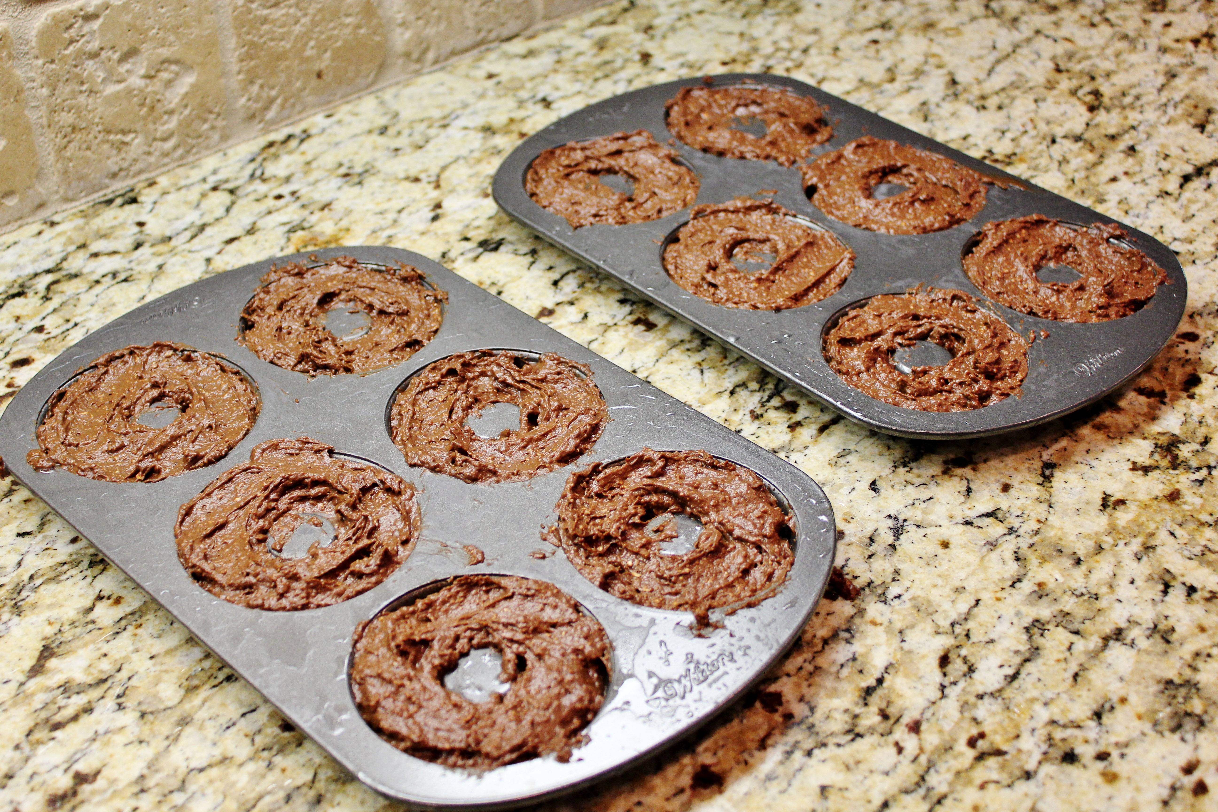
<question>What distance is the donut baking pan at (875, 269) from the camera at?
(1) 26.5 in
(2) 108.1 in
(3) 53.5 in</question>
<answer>1</answer>
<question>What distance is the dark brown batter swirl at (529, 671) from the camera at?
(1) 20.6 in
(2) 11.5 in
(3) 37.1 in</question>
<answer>1</answer>
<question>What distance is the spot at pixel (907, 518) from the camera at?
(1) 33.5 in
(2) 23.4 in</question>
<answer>2</answer>
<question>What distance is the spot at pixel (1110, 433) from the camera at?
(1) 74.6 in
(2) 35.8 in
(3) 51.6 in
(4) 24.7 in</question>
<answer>4</answer>
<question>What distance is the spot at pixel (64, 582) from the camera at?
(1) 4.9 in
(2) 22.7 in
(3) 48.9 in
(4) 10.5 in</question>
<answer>2</answer>
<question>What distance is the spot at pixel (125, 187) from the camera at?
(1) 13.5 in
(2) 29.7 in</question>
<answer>2</answer>
